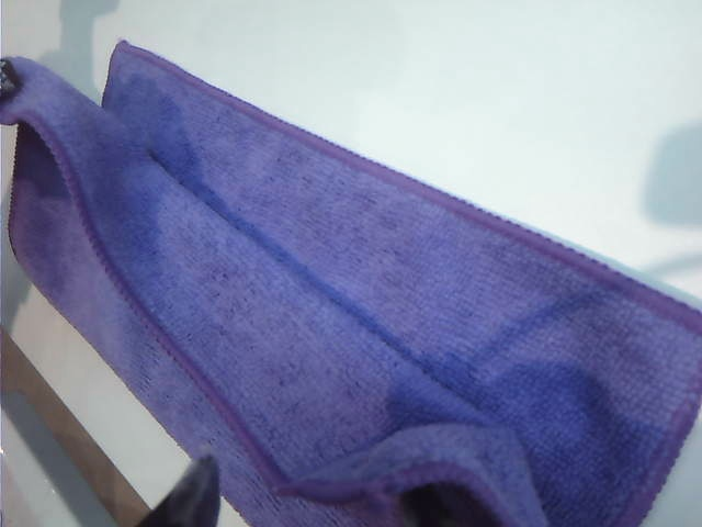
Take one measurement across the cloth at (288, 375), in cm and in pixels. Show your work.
Physical size ≈ 14.1 cm
Edges: (230, 503), (383, 167)
Size in the image = √((383 - 230)² + (503 - 167)²) = 369 px
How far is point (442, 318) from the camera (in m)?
0.158
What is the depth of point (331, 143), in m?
0.183
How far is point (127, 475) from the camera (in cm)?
26.5
